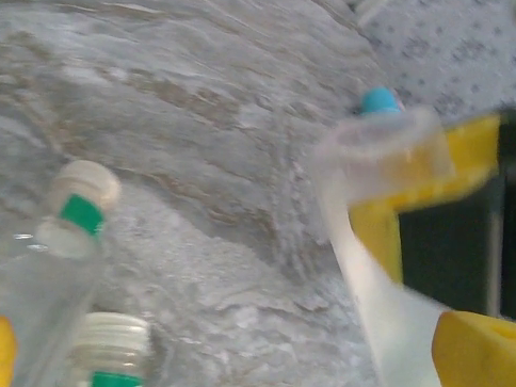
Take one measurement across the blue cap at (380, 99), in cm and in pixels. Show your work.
Actual span: about 4.2 cm
Edges: (362, 101), (396, 99)
Span in the image = sqrt((396 - 362)^2 + (101 - 99)^2) = 34 px
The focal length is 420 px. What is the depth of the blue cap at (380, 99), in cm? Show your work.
Distance = focal length * actual span / span in the image = 420 * 4.2 / 34 = 51.9 cm
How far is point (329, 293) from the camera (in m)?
0.381
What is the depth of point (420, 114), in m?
0.191
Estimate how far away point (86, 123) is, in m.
0.317
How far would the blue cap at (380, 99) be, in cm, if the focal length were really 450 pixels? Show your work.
Distance = focal length * actual span / span in the image = 450 * 4.2 / 34 = 55.6 cm
